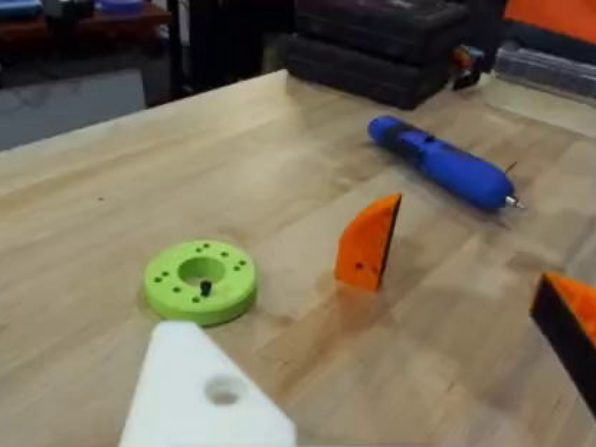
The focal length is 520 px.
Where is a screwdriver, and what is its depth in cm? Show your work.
Location: (449, 166)
Opposite edges: (437, 183), (456, 149)
Size in the image = √((456 − 437)² + (183 − 149)²) = 39 px
Actual size ≈ 4.2 cm
Depth = focal length × actual size ÷ size in the image = 520 × 4.2 ÷ 39 = 56.0 cm
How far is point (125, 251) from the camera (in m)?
0.465
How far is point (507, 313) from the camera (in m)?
0.441
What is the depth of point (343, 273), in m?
0.451
